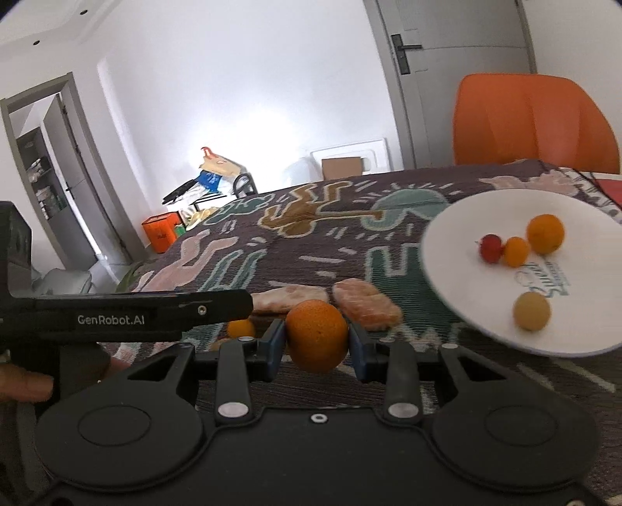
Checking: how far is the white plate at (486,303) from the spot at pixel (196,43), in centimetres?
~215.3 centimeters.
How far does the spot at pixel (108,180) lie from the point of view of this shot, in centimetres?
~209.1 centimeters.
Tell me which of the spot at pixel (364,142) and the white plate at (486,303) sits nearer to the lens.
The white plate at (486,303).
Range to the spot at pixel (196,43), in centimetres?
~143.2 centimeters.
